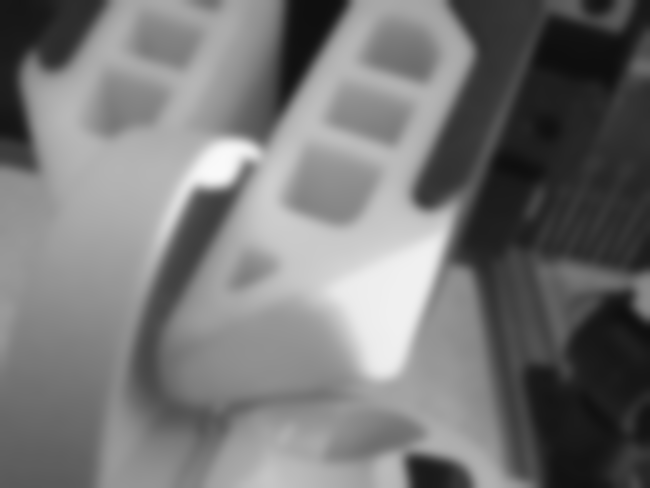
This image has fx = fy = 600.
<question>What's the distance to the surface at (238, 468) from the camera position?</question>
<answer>The depth is 6.5 cm.</answer>
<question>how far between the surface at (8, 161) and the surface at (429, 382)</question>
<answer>Roughly 56.0 cm in a straight line.</answer>
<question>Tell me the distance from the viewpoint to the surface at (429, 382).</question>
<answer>It's about 51.0 cm away.</answer>
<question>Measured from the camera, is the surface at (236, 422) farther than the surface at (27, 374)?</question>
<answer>yep</answer>
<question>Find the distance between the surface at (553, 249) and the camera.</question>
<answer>About 71.6 cm.</answer>
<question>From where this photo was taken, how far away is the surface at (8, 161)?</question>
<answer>The depth is 73.0 cm.</answer>
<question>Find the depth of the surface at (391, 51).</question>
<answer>Somewhere near 8.7 cm.</answer>
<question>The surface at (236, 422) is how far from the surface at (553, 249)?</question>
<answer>That's roughly 70.1 cm.</answer>
